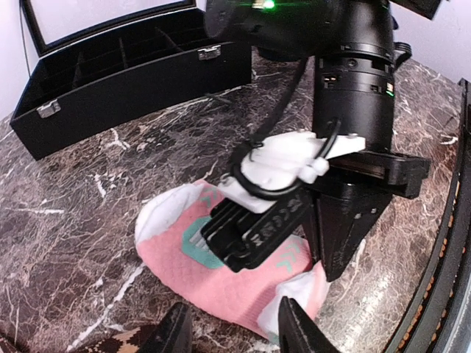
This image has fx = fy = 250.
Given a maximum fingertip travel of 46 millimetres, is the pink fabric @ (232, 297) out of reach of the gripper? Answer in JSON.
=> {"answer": true}
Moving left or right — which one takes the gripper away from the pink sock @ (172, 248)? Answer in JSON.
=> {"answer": "right"}
